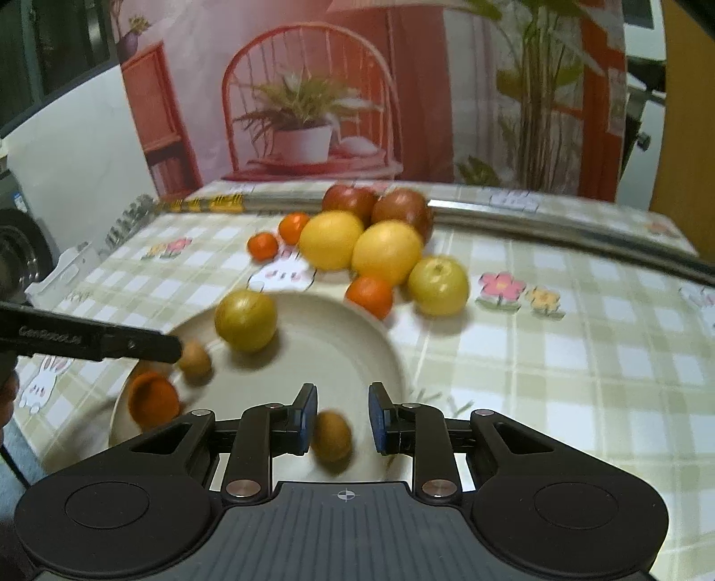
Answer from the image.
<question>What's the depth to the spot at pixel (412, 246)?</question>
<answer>26.3 cm</answer>
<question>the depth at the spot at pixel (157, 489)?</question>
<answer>5.0 cm</answer>
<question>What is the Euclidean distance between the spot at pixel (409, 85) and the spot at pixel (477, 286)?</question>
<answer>50.4 cm</answer>
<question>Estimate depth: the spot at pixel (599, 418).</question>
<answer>16.0 cm</answer>
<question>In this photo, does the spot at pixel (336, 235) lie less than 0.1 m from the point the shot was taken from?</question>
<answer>Nope</answer>
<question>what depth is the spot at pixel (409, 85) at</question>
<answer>54.2 cm</answer>
